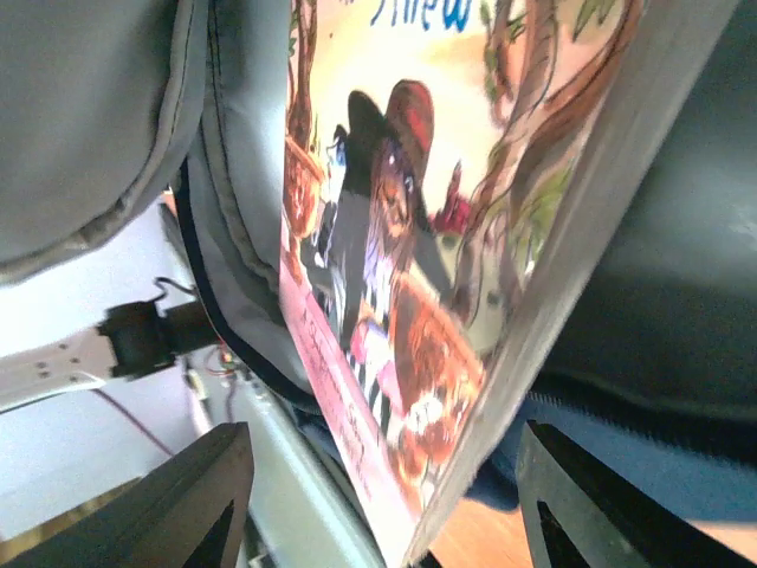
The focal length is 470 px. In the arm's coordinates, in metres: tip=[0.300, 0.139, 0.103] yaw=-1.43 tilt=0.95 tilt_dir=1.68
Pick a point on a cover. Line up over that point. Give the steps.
Cover: at (440, 115)
Where the gripper would land: (451, 413)
Gap right in the picture ≈ -0.011 m
Gap up in the picture ≈ 0.062 m
Picture right, in the arm's axes = (cos(yaw), sin(yaw)) = (cos(-1.43), sin(-1.43)) = (0.140, -0.990)
Picture up, in the arm's axes = (-sin(yaw), cos(yaw)) = (0.990, 0.140)
Move = gap right × picture right + gap up × picture up = -0.011 × (0.140, -0.990) + 0.062 × (0.990, 0.140) = (0.060, 0.020) m
Goal = tip + move = (0.300, 0.139) + (0.060, 0.020) = (0.360, 0.159) m
Distance to move = √(0.060² + 0.020²) = 0.063 m
Lined up already (within 0.02 m)? 0.063 ≥ 0.02, so no
